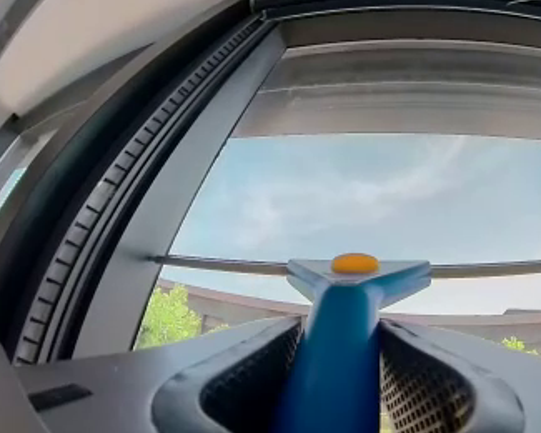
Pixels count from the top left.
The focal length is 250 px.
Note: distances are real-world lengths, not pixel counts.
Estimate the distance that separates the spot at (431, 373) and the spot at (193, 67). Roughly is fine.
Taking depth into account, the spot at (431, 373) and the spot at (193, 67) are 32 centimetres apart.
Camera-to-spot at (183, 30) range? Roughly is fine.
The estimated depth of the spot at (183, 30) from the camera is 29 centimetres.
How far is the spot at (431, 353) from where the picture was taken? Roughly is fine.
Along the camera's viewing axis, the spot at (431, 353) is 6 centimetres out.
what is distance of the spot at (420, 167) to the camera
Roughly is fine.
The spot at (420, 167) is at a depth of 33 centimetres.
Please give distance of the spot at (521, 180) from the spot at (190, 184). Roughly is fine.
The real-world distance between the spot at (521, 180) and the spot at (190, 184) is approximately 45 centimetres.
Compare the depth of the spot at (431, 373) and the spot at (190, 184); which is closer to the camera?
For the spot at (431, 373) versus the spot at (190, 184), closer to the camera is the spot at (431, 373).
